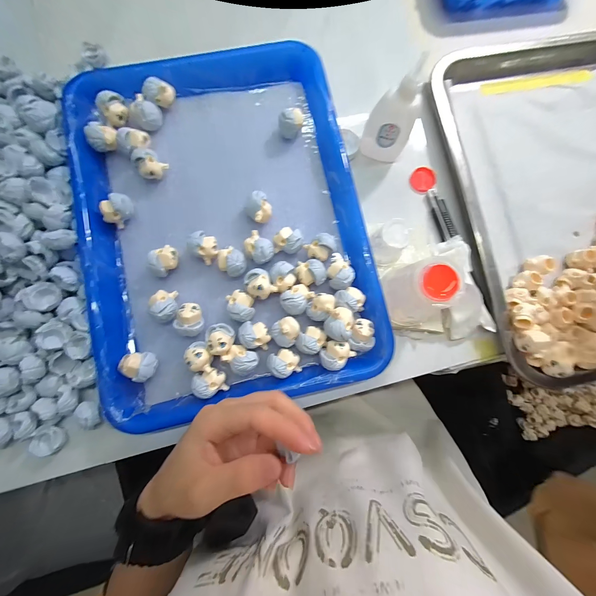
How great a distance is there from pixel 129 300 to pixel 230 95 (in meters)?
0.234

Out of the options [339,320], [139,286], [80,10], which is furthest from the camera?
[80,10]

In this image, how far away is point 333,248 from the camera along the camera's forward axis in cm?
24.5

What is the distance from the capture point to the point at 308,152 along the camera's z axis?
0.906ft

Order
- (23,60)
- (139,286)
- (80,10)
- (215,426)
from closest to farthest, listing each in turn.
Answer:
(215,426) < (139,286) < (23,60) < (80,10)

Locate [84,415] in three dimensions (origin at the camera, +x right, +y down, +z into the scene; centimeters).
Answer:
(-17.7, 9.8, 22.5)

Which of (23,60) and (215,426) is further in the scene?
(23,60)

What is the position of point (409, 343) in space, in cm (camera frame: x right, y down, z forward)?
(10.9, 4.5, 26.5)

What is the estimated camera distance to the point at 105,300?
23.6cm

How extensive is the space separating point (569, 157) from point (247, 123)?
342 mm

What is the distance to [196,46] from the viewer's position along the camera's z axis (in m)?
0.311

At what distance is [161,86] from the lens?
25.6cm

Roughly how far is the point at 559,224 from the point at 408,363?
21.7 centimetres

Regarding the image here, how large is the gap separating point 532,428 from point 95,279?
69.1 centimetres

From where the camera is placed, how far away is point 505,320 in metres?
0.256

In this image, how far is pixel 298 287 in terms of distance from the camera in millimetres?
241

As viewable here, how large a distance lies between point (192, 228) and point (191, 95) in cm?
14.2

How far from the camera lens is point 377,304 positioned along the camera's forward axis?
0.241 meters

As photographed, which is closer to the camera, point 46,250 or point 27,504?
point 46,250

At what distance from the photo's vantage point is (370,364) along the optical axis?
23.4cm

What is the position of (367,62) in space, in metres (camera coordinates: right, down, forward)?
(0.079, -0.267, 0.308)

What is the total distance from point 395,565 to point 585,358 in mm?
241
